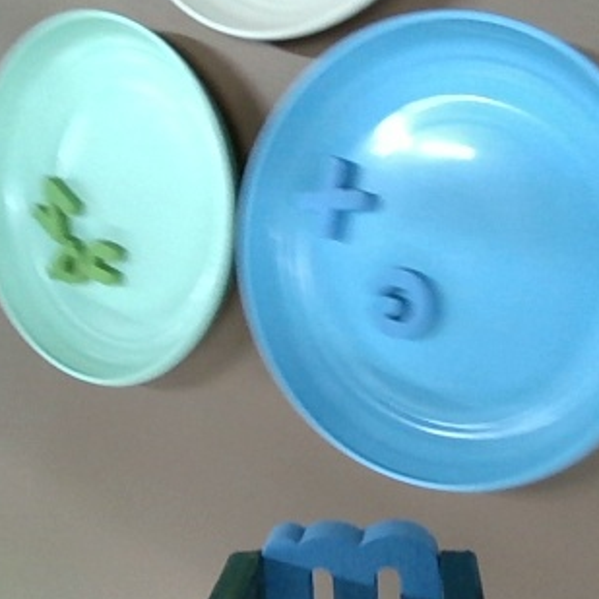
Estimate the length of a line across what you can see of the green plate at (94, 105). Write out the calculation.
Actual size ≈ 19.8 cm
Opposite edges: (102, 12), (102, 384)
Size in the image = 384 - 12 = 372 px
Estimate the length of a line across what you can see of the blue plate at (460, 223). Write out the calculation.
Actual size ≈ 19.6 cm
Opposite edges: (461, 12), (461, 489)
Size in the image = 489 - 12 = 477 px
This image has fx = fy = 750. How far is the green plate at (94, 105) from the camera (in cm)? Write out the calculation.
Distance from the camera = focal length · actual size / size in the image = 750 · 19.8 / 372 = 39.9 cm
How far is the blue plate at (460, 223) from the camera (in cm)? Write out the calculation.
Distance from the camera = focal length · actual size / size in the image = 750 · 19.6 / 477 = 30.8 cm
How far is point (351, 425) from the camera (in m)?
0.35
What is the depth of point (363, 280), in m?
0.35
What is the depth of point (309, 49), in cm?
35.5
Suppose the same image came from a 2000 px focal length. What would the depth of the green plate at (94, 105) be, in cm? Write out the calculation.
Distance from the camera = focal length · actual size / size in the image = 2000 · 19.8 / 372 = 106.5 cm
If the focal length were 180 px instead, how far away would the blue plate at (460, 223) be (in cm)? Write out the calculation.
Distance from the camera = focal length · actual size / size in the image = 180 · 19.6 / 477 = 7.4 cm
